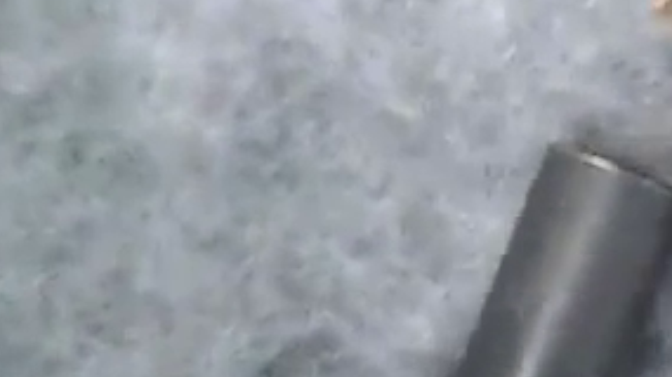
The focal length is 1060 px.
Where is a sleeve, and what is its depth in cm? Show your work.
Position in the image: (569, 307)
Edge pixels: (493, 278), (642, 342)
Apparent span = sqrt((642 - 493)^2 + (342 - 278)^2) = 162 px
Actual span: about 2.0 cm
Depth = focal length * actual span / apparent span = 1060 * 2.0 / 162 = 13.1 cm
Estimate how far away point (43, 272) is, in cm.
14.4
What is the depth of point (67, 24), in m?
0.137
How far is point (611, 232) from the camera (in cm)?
12.7
